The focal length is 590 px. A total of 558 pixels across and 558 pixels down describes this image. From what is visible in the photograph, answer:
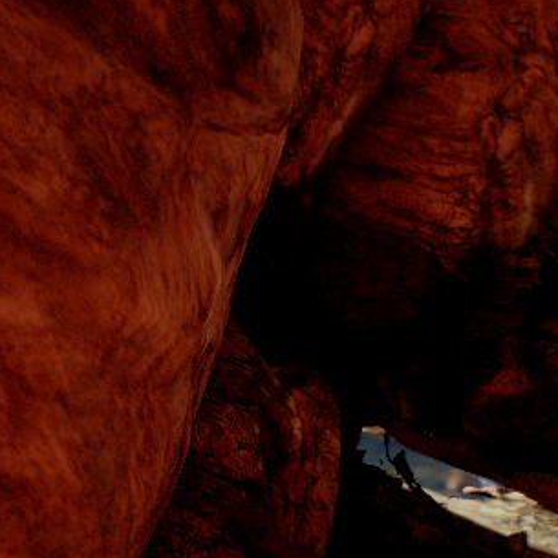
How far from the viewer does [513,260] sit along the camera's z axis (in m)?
16.5

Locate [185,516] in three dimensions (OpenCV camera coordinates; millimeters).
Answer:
(-2163, 5519, 12707)

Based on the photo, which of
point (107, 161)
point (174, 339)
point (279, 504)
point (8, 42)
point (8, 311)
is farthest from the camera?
point (279, 504)

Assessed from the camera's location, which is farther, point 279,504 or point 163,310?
point 279,504

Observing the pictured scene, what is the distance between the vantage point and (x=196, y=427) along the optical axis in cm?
1417

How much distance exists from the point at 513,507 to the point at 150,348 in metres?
47.5

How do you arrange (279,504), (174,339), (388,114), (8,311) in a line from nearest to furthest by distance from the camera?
(8,311) → (174,339) → (279,504) → (388,114)

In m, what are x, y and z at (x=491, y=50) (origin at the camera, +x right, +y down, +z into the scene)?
(5.50, -5.91, 17.81)

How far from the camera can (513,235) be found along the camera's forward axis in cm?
1866

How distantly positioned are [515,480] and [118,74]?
15.0 m

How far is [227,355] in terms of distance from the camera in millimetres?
15499

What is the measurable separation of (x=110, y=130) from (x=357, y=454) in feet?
89.4

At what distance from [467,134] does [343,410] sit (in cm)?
1673

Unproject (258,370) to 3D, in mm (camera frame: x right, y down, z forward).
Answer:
(-606, 2558, 15797)

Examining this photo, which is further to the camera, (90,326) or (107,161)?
(107,161)

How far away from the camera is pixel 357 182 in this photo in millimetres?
18536

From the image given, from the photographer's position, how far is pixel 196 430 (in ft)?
46.3

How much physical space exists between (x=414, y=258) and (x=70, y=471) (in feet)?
43.7

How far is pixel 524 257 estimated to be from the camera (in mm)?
17907

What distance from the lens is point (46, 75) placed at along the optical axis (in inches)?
296

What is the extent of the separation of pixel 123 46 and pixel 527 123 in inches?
517

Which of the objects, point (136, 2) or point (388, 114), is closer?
point (136, 2)

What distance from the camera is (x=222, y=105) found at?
10633 mm
